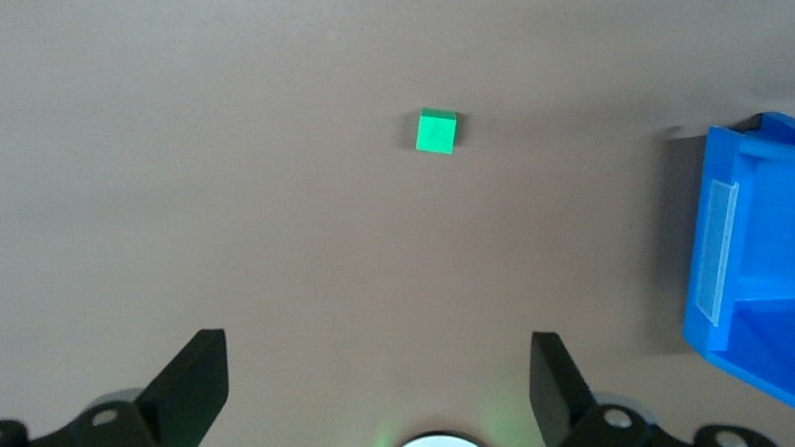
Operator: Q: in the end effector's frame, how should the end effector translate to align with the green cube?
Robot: 1.3in right / 2.8in up.
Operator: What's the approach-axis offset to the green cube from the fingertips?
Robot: Approx. 14.0in.
